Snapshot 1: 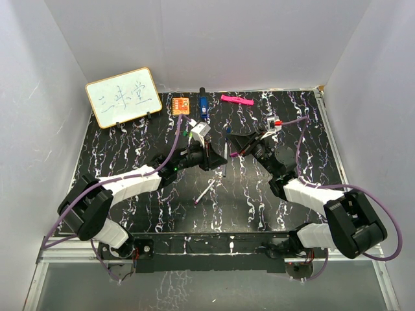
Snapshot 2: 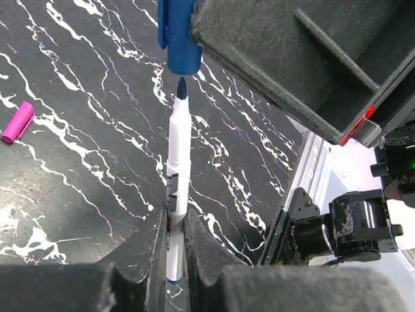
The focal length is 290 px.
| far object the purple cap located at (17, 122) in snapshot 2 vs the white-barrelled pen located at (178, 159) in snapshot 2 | the purple cap |
